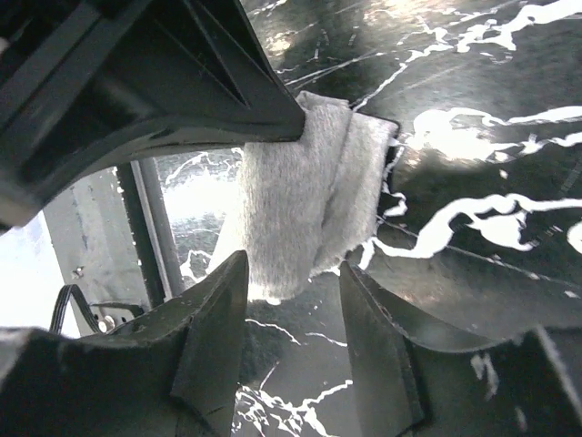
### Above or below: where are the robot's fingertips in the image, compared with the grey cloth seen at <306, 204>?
below

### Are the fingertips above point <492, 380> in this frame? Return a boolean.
true

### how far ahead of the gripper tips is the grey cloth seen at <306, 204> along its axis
2.8cm

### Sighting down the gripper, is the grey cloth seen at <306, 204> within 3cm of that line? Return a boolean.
true

